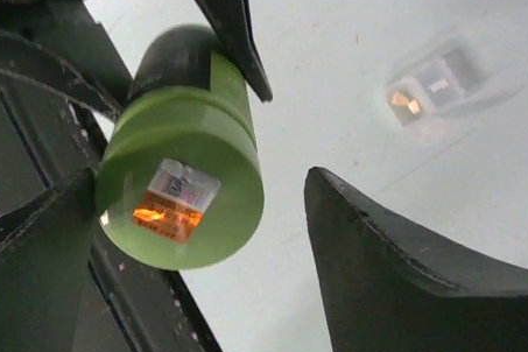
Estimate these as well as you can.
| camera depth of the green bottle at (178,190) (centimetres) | 14.0 |
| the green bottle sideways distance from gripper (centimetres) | left 0.6 |
